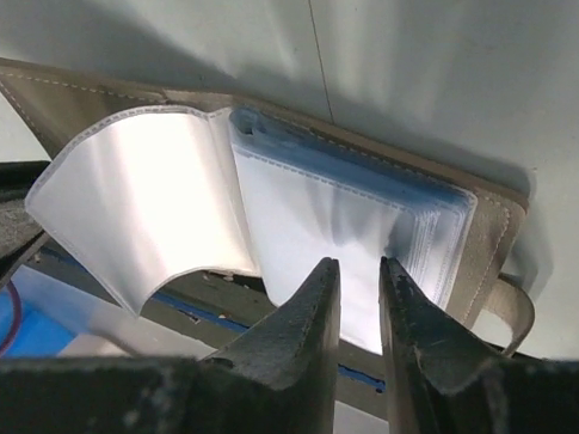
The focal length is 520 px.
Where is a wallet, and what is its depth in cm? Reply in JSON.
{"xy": [193, 158], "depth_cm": 14.9}
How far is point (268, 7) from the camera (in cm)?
11.3
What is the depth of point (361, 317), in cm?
18.2
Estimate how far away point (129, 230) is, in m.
0.170
